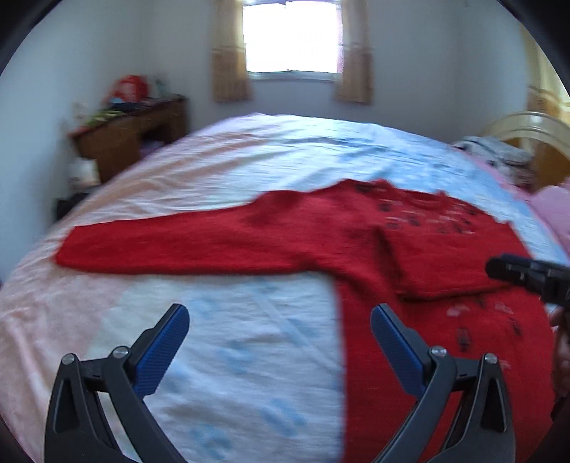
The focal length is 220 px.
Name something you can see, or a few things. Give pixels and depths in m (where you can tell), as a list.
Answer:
- bed sheet (249, 356): 0.138 m
- cluttered wooden desk (132, 131): 1.157 m
- headboard (527, 128)
- curtained window (292, 38)
- red knit sweater (321, 231): 0.232 m

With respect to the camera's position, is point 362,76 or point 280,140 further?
point 362,76

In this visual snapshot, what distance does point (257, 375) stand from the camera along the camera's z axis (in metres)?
0.126

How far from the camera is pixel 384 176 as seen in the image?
0.389m

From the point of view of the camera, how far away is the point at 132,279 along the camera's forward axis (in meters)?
0.184

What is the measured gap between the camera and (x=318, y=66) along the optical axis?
142.4 cm

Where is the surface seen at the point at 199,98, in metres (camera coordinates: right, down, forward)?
(-0.770, -1.395, 1.675)

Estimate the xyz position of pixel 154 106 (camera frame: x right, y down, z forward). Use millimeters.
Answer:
(-1007, -1098, 1291)

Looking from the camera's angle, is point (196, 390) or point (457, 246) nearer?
point (196, 390)

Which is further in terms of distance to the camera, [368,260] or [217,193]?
[217,193]

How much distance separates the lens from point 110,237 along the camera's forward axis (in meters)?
0.218

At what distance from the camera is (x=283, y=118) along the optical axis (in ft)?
3.249

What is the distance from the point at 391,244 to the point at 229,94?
1.967 m

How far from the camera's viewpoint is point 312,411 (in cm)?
10.1

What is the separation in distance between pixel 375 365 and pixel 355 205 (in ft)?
0.679

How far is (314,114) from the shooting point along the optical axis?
1.657 meters

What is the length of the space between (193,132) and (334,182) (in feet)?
6.878

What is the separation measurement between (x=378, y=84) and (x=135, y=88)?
210.6 centimetres
